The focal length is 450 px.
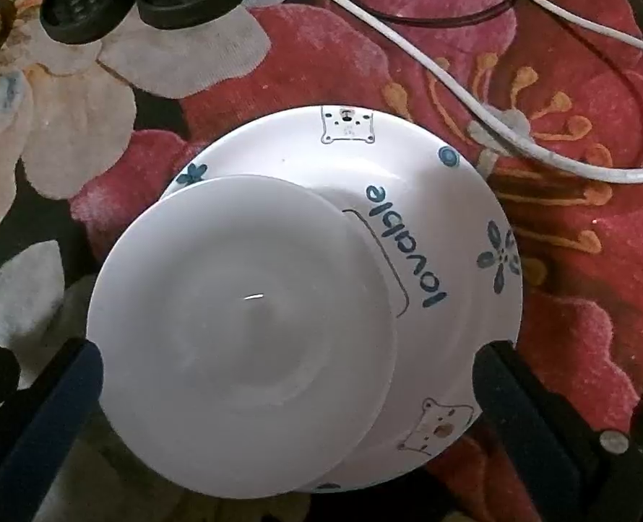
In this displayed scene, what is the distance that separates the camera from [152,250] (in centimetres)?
16.0

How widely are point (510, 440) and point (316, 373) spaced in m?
0.081

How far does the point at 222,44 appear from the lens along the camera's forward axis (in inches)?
11.81

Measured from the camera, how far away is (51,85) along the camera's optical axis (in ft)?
1.000

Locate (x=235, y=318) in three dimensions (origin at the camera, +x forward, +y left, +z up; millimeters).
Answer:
(170, 33, -22)

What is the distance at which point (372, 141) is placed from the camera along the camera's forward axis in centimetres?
22.8

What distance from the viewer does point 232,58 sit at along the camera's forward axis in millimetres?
296

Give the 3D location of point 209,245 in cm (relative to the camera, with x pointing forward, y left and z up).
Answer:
(16.6, 4.3, 0.6)

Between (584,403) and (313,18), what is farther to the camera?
(313,18)

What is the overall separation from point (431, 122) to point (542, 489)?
24.3cm

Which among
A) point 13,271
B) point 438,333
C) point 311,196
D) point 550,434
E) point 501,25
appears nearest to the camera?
point 550,434

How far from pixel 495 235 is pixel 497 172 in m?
0.082

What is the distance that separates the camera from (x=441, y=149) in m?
0.211

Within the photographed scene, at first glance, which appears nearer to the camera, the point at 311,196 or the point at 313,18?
the point at 311,196

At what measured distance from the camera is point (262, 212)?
0.159 meters

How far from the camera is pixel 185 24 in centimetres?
30.2

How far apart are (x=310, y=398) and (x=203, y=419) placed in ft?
0.132

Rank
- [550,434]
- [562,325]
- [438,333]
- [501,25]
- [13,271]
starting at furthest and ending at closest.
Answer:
1. [501,25]
2. [13,271]
3. [562,325]
4. [438,333]
5. [550,434]

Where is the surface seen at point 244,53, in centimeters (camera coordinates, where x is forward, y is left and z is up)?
(29.6, 5.5, 15.1)

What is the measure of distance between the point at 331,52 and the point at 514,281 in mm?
205

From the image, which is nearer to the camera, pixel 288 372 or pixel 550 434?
pixel 550 434

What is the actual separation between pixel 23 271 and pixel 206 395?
0.205m

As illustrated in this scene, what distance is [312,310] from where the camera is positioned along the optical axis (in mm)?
163
